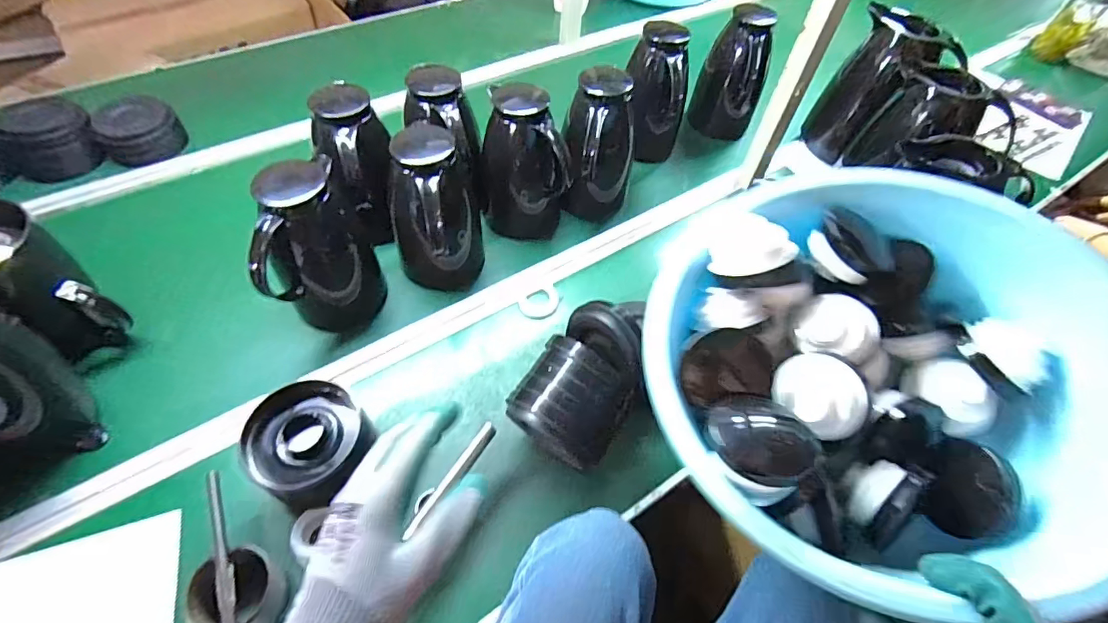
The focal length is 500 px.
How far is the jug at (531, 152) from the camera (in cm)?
77.0
